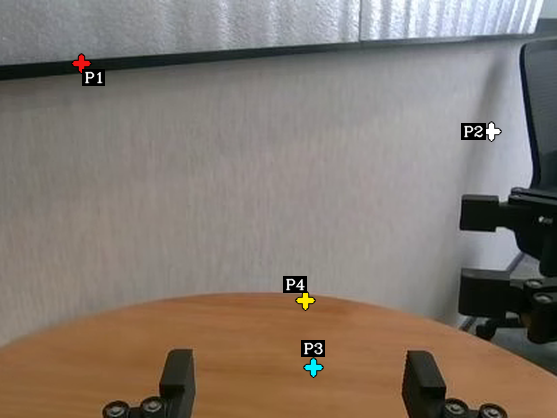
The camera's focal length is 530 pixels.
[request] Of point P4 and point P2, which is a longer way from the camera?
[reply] point P2
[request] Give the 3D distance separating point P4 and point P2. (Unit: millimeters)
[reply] 1301
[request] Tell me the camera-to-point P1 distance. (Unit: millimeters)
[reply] 461
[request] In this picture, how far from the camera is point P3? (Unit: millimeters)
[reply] 451
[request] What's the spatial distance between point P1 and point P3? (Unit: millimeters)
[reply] 331
